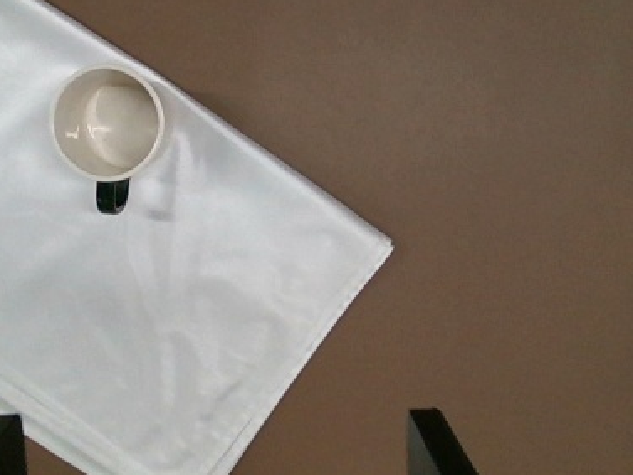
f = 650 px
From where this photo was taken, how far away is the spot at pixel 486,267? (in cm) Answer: 63.1 centimeters
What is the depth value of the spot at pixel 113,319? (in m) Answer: 0.611 meters
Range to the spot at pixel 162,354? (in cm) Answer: 61.9 centimeters
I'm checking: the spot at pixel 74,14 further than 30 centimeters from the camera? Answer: yes
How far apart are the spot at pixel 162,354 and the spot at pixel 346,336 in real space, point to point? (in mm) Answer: 176 millimeters
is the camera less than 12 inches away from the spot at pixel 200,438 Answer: no
